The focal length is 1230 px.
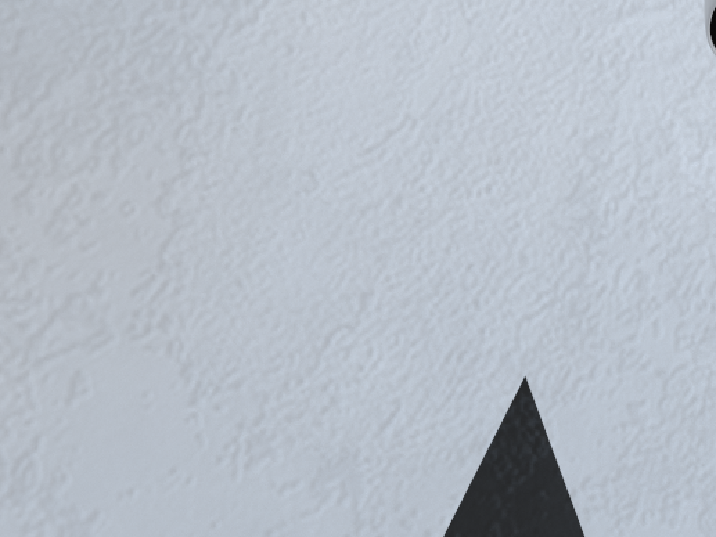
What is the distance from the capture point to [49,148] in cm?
58

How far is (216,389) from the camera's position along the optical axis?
0.58 m

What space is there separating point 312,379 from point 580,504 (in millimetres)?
152

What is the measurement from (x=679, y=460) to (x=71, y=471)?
31cm

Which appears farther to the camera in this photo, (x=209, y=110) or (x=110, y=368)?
(x=209, y=110)

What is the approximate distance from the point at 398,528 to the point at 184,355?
0.43ft

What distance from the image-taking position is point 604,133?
25.9 inches

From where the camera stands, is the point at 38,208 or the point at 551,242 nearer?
the point at 38,208

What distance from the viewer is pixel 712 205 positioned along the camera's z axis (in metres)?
0.67

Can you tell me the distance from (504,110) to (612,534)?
23cm

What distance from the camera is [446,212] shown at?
627 millimetres

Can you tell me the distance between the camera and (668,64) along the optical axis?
0.68m

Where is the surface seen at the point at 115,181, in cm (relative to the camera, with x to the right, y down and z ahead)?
(-11, -4, 59)

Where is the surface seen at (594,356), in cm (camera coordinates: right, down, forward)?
(12, 5, 63)

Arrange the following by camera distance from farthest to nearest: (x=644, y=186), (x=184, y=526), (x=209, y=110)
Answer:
(x=644, y=186)
(x=209, y=110)
(x=184, y=526)

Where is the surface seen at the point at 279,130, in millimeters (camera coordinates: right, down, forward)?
(-38, -67, 614)

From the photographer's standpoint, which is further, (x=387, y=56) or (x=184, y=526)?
(x=387, y=56)

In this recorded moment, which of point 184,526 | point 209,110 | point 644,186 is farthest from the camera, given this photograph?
point 644,186

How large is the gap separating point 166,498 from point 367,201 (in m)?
0.17

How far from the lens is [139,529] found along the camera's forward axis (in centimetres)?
56

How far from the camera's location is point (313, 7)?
63 centimetres

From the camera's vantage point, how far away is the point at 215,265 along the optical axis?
592 millimetres

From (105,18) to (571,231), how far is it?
253mm
